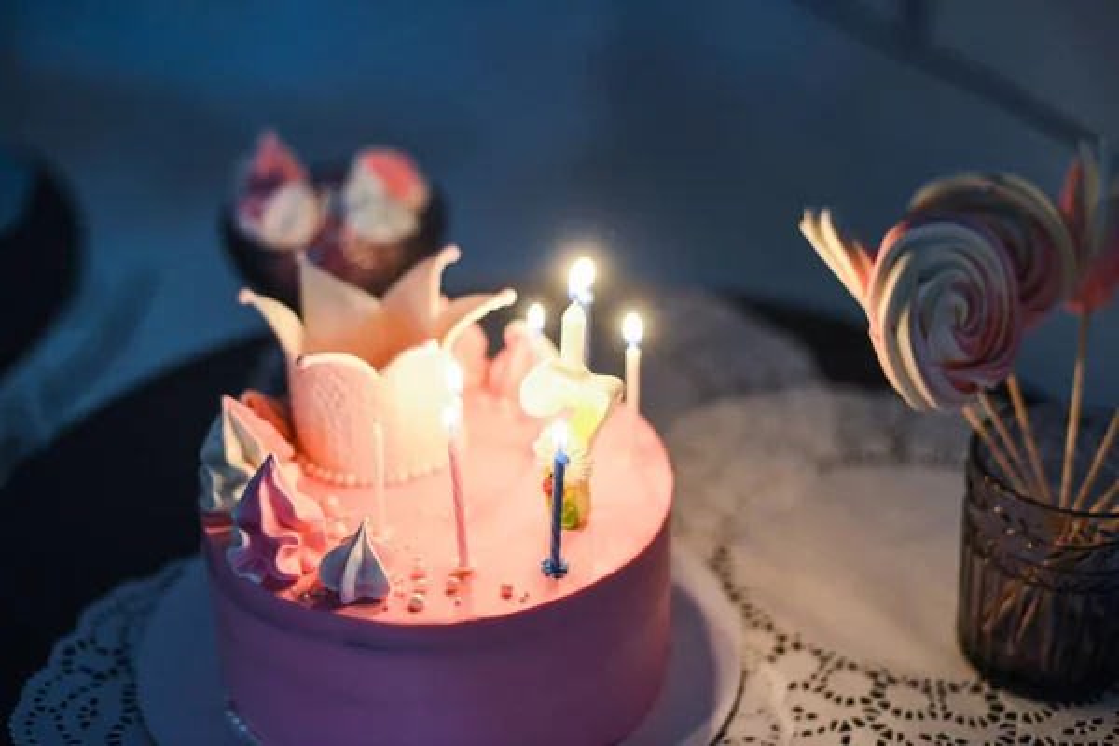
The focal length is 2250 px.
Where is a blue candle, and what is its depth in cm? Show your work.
Pixel: (558, 469)
Edges: (554, 577), (560, 422)
Size in pixels = √((560 − 554)² + (577 − 422)²) = 155 px
Actual size ≈ 5.2 cm
Distance = focal length × actual size / size in pixels = 2250 × 5.2 / 155 = 75.5 cm
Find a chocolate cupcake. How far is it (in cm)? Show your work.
Pixel: (331, 221)
Edges: (222, 224), (444, 215)
Size in pixels = √((444 − 222)² + (224 − 215)²) = 222 px
Actual size ≈ 9.6 cm
Distance = focal length × actual size / size in pixels = 2250 × 9.6 / 222 = 97.3 cm
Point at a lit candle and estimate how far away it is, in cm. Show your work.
Pixel: (457, 483)
Edges: (450, 403), (465, 569)
Size in pixels = √((465 − 450)² + (569 − 403)²) = 167 px
Actual size ≈ 5.5 cm
Distance = focal length × actual size / size in pixels = 2250 × 5.5 / 167 = 74.1 cm
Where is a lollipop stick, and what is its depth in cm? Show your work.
Pixel: (1075, 409)
Edges: (1063, 504), (1084, 314)
Size in pixels = √((1084 − 1063)² + (504 − 314)²) = 191 px
Actual size ≈ 6.7 cm
Distance = focal length × actual size / size in pixels = 2250 × 6.7 / 191 = 78.9 cm
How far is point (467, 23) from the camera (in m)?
1.284
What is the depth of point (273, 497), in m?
0.749
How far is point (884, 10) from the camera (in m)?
1.020
